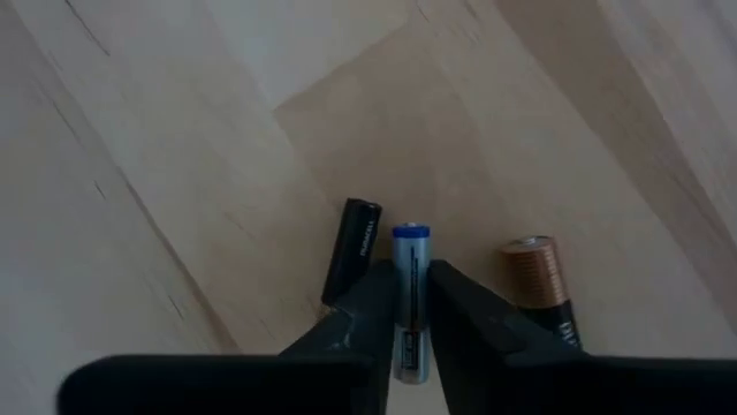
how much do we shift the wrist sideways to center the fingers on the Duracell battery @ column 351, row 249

left: 0.015m

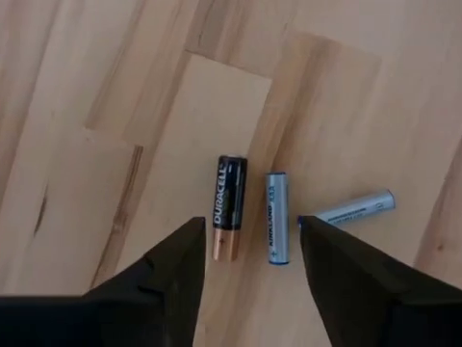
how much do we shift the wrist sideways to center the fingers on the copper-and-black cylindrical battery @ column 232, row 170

left: 0.006m

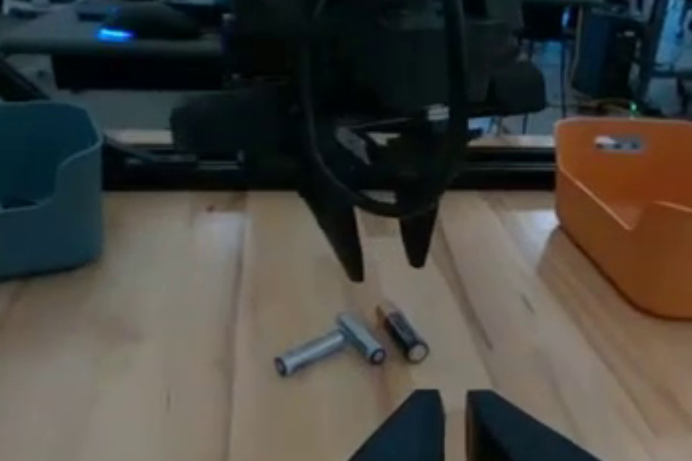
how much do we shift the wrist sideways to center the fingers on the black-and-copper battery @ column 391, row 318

left: 0.008m

